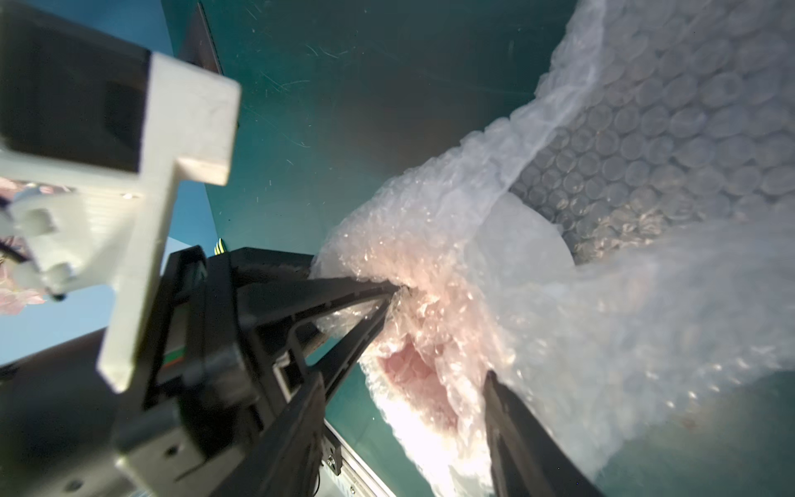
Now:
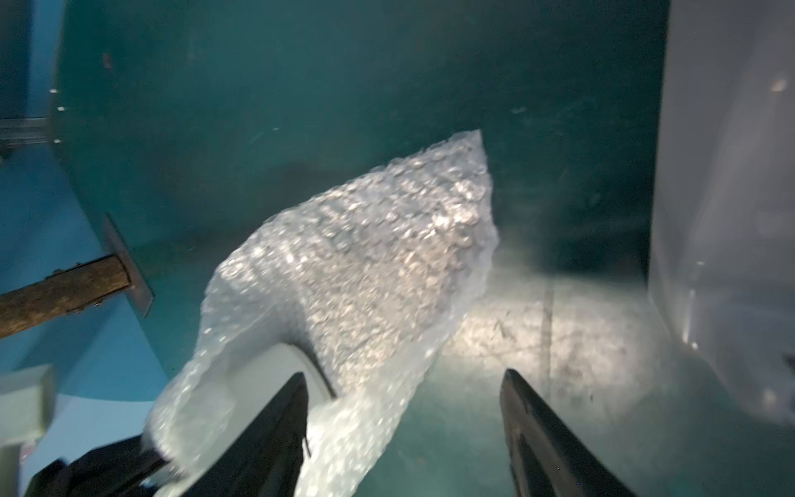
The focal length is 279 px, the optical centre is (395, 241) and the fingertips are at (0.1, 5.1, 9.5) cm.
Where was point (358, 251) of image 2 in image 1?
out of view
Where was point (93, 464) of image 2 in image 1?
[251, 263]
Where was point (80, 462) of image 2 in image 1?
[234, 255]
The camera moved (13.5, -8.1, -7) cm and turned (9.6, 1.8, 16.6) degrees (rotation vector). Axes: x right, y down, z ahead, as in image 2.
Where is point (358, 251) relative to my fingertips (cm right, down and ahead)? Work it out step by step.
Same point in image 1: out of view, so can't triangulate
Depth ≈ 15.8 cm
Right of the camera = (x - centre x) · depth / focal length = (358 - 395) · 15.8 / 279 = -2.1 cm
Down from the camera = (y - centre y) · depth / focal length = (251 - 241) · 15.8 / 279 = 0.6 cm
Offset = (right, down, depth) - fingertips = (-2.1, 0.6, 15.8) - (0.1, 5.1, 9.5) = (-2.2, -4.5, 6.3) cm
Between the fingers? no
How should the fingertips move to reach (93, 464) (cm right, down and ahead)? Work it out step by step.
Same point in image 1: (251, 263)
Lens distortion: small
Corrected for the turn = (251, 263) rotated by (-9.6, -1.8, -16.6) degrees = (254, 356)
Disparity in x = 254 - 93 = 161 px
Pixels from centre = 254 - 395 = -141 px
Depth = (focal length · move right - pixels from centre · move ahead) / disparity = (279 · 13.5 - (-141) · (-7)) / 161 = (3766.5 - 987) / 161 = 2779.5 / 161 = 17.3 cm
Right of the camera ≈ -18.8 cm
Down from the camera ≈ 13.0 cm
Offset = (right, down, depth) - fingertips = (-18.8, 13.0, 17.3) - (0.1, 5.1, 9.5) = (-18.9, 7.9, 7.8) cm
Between the fingers? no
